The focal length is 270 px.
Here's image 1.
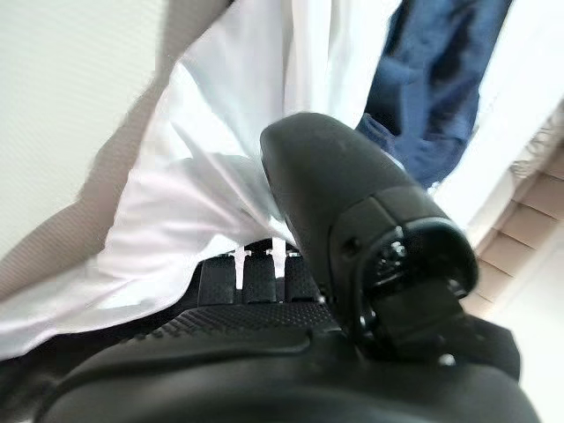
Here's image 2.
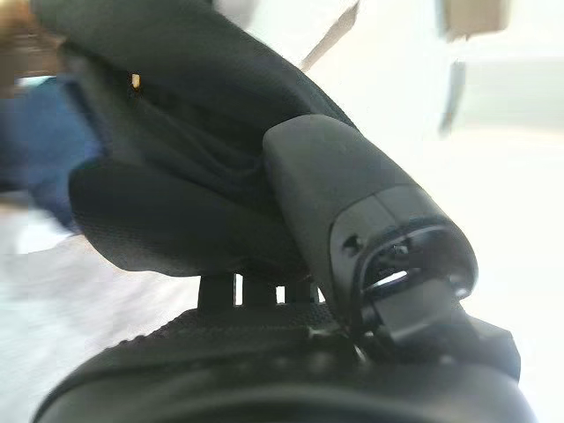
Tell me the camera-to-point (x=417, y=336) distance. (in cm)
around 5.1 cm

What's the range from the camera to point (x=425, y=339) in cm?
around 5.1 cm

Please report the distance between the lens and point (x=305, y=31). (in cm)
around 50.8 cm

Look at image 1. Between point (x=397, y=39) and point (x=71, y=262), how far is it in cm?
around 28.1 cm

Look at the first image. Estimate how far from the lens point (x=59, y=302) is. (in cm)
around 16.0 cm

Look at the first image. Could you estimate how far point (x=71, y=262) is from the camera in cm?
around 18.9 cm

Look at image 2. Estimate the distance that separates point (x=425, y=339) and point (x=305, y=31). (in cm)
around 57.9 cm

